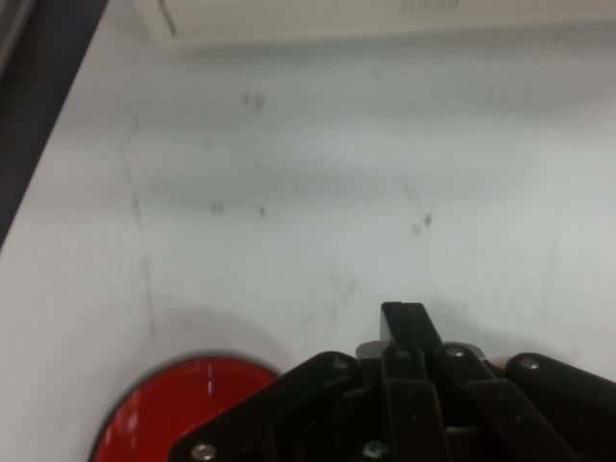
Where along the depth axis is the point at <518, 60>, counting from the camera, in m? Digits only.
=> 0.472
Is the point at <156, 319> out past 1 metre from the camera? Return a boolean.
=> False
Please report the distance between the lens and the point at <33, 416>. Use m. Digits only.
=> 0.423
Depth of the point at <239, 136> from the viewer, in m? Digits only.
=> 0.469
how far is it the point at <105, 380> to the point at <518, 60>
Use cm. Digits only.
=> 40.3
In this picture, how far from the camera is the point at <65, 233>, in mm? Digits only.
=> 457
